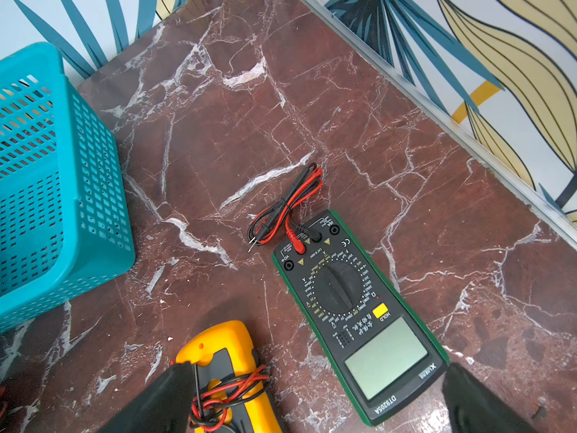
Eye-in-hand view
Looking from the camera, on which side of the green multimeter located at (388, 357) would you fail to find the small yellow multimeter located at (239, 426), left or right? right
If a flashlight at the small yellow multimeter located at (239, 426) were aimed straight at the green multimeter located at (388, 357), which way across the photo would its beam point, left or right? right
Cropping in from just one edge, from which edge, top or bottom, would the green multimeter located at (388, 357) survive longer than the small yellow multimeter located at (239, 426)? bottom
